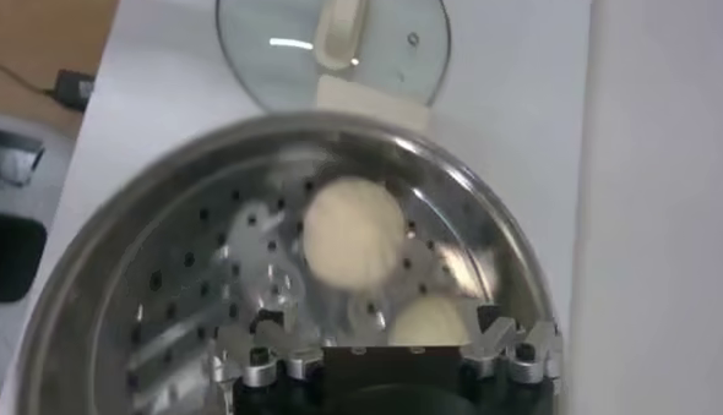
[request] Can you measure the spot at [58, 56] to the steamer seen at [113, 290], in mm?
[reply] 1188
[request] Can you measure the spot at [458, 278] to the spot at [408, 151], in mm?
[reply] 113
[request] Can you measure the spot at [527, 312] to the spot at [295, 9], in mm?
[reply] 425
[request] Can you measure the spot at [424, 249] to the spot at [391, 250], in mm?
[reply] 51
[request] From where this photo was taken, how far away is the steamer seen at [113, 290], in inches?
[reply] 10.0
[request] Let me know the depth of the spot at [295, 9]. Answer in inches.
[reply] 19.2
